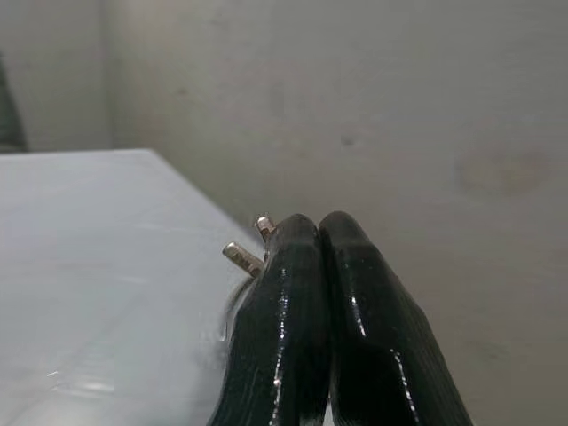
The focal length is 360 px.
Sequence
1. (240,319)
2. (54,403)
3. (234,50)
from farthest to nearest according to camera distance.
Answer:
1. (234,50)
2. (54,403)
3. (240,319)

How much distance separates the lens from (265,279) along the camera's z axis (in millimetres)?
69

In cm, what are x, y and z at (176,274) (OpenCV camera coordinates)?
(-11.7, 7.2, 39.5)

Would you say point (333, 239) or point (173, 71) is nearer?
point (333, 239)

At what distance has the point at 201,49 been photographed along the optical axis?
861 millimetres

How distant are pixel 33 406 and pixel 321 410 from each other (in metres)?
0.260

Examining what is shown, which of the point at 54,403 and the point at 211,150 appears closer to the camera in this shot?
the point at 54,403

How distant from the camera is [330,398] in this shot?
0.068 metres

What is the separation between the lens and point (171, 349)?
293mm

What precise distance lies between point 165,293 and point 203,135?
2.013 ft

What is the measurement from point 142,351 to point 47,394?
0.212ft

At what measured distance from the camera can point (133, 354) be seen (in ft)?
0.932

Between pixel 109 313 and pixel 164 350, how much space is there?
73 millimetres

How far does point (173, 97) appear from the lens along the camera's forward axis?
38.69 inches

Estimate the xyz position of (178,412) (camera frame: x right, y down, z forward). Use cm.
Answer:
(-7.0, 13.7, 24.2)

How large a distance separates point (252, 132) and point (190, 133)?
0.718 ft

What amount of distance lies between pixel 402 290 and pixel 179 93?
3.243ft

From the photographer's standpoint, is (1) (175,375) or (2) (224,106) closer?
(1) (175,375)

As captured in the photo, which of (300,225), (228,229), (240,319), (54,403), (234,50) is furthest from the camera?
(234,50)

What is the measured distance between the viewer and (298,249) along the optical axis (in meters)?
0.073

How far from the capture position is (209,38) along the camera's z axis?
84.4cm

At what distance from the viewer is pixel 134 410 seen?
241mm

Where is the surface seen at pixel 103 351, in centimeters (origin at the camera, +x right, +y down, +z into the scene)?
(-14.2, 11.2, 28.4)
